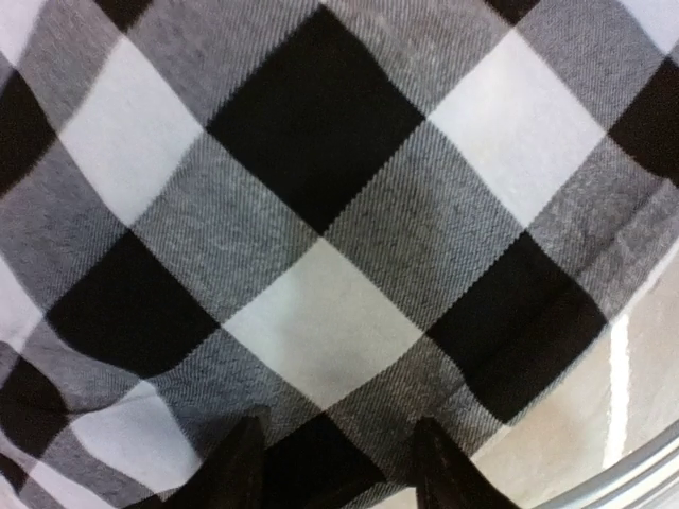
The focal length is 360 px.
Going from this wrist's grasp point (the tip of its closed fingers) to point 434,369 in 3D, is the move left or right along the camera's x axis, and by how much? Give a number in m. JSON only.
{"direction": "right", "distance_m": 0.025}

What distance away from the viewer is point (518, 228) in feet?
0.272

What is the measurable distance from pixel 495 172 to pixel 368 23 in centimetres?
4.6

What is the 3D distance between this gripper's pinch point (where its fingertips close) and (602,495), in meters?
0.152

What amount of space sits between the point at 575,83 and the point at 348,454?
120 mm

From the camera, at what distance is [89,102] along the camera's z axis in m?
0.074

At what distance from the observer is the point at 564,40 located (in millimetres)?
70

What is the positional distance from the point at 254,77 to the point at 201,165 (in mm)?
24

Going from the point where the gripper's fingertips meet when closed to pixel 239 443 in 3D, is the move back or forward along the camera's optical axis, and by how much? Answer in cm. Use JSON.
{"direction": "back", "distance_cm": 1.7}

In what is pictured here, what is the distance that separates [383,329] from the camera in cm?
8.7

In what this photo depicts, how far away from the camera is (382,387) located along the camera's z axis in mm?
89

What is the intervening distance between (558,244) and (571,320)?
2.3cm

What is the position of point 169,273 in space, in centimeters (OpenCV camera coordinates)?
(-4.1, 0.6, 8.2)

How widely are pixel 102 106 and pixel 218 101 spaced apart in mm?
33

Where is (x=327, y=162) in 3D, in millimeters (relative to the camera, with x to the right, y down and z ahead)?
(-2, -19, 79)

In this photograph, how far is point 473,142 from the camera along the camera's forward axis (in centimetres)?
7.8

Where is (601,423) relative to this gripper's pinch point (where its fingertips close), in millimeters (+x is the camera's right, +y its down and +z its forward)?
(107, 18, 15)

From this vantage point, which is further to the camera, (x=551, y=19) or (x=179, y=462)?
(x=179, y=462)

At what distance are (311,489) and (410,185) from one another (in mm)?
89

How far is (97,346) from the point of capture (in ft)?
0.286

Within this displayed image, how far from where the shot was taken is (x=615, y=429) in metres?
0.109

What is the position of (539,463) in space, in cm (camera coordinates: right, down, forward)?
(8.1, 8.6, 11.2)

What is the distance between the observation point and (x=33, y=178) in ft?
0.251

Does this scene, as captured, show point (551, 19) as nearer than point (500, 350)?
Yes
